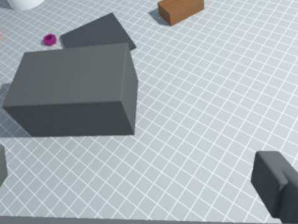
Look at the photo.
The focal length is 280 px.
Operator: From the fingertips, how far forward (along the gripper axis) is the block at x=180, y=6?
Robot: 28.2 cm
Operator: From the fingertips, how far forward (along the gripper axis) is the tile at x=98, y=34?
Robot: 29.4 cm
Operator: From the fingertips, how far forward (along the gripper axis) is the box at x=75, y=92?
Robot: 14.5 cm
Operator: From the fingertips, how far forward (along the gripper axis) is the nut?
Robot: 31.0 cm
